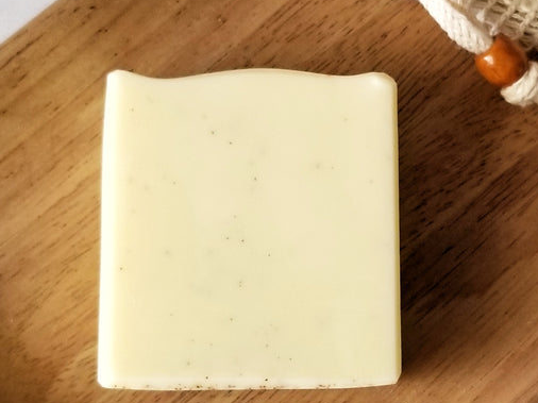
I'm about to grab the orange wooden bead at <502, 62>. How wide is it? Give it in mm. No need to be exact.
11

I'm about to grab the square soap bar at <248, 232>. How wide is it? Give it in mm. No need to be exact.
66

How far apart are the orange wooden bead at <502, 62> and the square soap bar at <248, 232> in real space, point to point? Give it in mm. No need to be exact.
70

